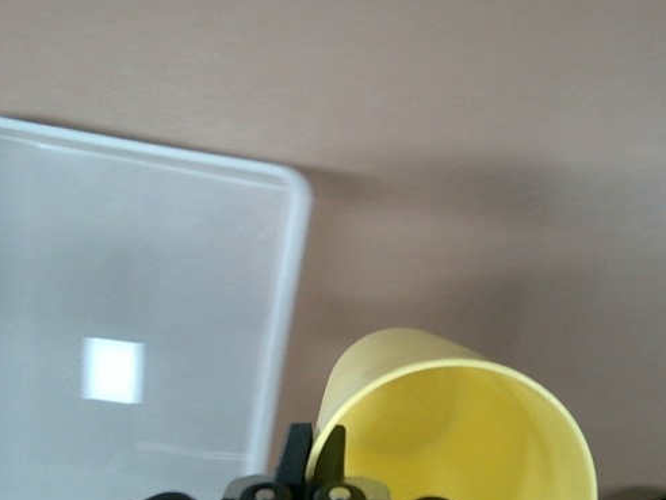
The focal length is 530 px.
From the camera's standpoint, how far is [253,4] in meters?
0.326

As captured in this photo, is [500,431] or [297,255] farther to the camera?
[297,255]

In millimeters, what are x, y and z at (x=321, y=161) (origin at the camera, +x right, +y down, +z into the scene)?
(-7, -56, 339)

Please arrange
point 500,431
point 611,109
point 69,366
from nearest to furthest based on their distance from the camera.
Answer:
1. point 500,431
2. point 611,109
3. point 69,366

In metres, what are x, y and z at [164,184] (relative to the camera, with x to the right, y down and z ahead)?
(-0.109, -0.042, 0.344)

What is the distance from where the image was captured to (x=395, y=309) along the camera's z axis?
0.354 meters

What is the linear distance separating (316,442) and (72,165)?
11.09 inches

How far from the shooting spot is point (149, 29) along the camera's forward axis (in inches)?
12.98

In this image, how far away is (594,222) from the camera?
340 mm

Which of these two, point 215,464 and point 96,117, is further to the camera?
point 215,464

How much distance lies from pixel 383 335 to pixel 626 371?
23.2cm

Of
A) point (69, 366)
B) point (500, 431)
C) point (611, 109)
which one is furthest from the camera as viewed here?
point (69, 366)

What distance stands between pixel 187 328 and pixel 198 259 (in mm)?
49

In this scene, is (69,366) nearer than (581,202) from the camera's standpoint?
No

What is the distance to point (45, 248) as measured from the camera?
1.158ft

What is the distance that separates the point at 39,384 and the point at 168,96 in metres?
0.219

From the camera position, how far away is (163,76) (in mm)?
334

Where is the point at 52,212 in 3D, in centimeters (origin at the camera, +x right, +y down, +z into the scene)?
(-18.4, -2.5, 34.9)

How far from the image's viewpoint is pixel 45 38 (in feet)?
1.090

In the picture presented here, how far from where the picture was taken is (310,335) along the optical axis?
35.8cm

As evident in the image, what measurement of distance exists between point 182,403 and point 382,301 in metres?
0.159

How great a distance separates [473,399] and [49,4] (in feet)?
1.094

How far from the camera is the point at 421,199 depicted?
13.45 inches
